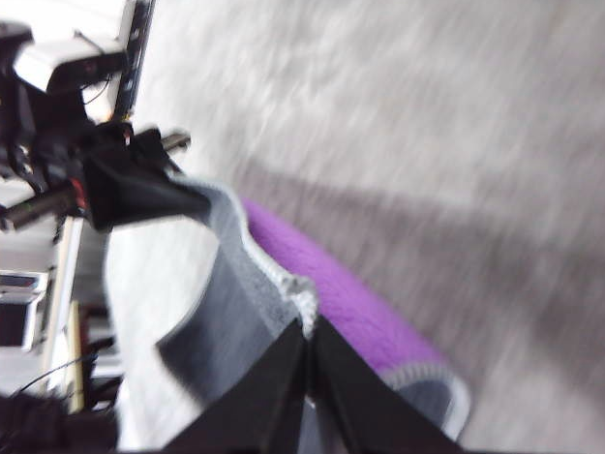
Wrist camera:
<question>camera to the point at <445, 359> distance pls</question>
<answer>0.148 m</answer>
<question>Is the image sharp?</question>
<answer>No, much of the image looks soft and blurry.</answer>
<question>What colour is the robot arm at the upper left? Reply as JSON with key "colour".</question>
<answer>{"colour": "black"}</answer>
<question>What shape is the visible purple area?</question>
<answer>A long, tapering strip</answer>
